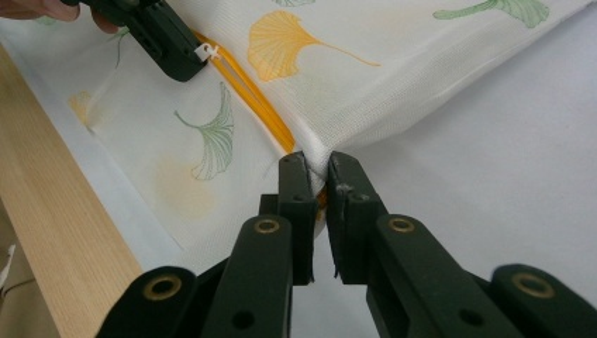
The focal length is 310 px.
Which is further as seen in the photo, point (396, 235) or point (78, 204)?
point (78, 204)

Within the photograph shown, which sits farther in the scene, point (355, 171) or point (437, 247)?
point (355, 171)

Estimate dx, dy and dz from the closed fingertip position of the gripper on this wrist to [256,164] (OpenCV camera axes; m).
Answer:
(-0.031, -0.009, 0.055)

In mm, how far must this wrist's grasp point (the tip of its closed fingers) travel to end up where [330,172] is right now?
15

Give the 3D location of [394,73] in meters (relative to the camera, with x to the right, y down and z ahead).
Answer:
(0.044, -0.043, 0.138)

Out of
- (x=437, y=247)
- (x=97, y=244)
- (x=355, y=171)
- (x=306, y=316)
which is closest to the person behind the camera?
(x=437, y=247)

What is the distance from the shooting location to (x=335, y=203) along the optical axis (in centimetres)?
8.5

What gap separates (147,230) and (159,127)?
2.69 inches

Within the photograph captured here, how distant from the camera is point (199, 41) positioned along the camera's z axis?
179 millimetres

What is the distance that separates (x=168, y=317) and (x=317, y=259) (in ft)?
0.361

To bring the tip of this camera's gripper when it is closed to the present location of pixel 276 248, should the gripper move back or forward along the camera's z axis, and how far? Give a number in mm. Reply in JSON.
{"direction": "back", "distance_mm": 49}

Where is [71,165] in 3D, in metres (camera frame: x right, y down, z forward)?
(-0.170, -0.002, 0.227)

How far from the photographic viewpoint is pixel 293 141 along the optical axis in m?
0.142

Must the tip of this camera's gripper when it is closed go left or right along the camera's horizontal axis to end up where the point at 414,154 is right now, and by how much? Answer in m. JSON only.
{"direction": "right", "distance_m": 0.053}

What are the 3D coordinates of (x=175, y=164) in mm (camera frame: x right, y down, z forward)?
(-77, -3, 191)

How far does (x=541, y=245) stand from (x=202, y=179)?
6.85 inches

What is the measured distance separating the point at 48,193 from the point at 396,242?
259mm

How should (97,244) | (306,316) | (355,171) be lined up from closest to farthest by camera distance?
(355,171)
(306,316)
(97,244)

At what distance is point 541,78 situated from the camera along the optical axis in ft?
0.546

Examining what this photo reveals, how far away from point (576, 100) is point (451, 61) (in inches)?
2.82

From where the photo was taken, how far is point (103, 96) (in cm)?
23.1

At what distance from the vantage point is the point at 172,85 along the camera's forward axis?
0.210 m

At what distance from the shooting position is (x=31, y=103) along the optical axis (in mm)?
261

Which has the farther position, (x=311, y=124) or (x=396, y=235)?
(x=311, y=124)

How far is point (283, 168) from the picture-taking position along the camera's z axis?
9.7 cm

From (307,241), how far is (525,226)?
120mm

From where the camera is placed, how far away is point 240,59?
0.542 ft
